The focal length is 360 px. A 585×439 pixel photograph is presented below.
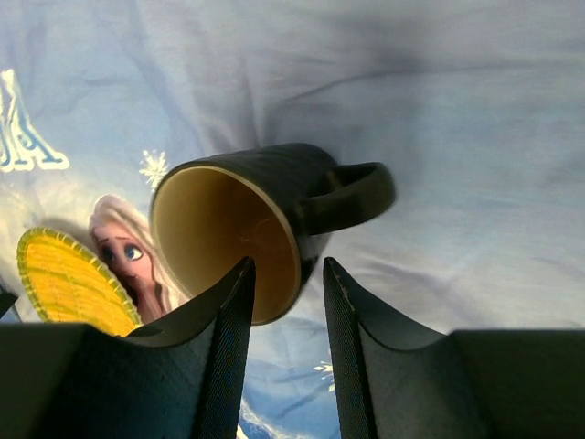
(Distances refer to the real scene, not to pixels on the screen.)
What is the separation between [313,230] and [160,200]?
6.5cm

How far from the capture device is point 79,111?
0.25m

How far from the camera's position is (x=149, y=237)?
0.27 meters

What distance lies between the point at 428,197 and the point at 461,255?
32 mm

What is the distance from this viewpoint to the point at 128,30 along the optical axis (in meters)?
0.20

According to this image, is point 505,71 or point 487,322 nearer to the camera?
point 505,71

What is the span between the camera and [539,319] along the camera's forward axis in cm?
16.2

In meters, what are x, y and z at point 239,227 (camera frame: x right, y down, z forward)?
(-0.026, 0.004, 0.168)

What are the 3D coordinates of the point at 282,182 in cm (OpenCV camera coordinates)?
(-0.4, -1.3, 12.4)

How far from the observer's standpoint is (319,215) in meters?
0.12

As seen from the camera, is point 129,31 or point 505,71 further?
point 129,31

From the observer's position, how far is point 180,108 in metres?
0.21

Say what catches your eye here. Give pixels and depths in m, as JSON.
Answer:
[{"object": "tilted mug", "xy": [215, 229], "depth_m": 0.161}]

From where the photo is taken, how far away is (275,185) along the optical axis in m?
0.12

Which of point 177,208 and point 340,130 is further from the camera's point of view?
point 340,130

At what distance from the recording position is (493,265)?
0.534ft

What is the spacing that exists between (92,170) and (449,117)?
25.1 centimetres

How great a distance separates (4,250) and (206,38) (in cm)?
38.5
